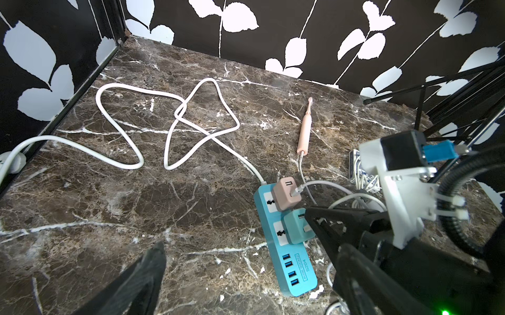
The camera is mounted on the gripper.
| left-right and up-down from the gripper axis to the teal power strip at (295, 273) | Right by 0.07 m / down by 0.18 m. |
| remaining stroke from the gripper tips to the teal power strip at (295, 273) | 0.09 m. |
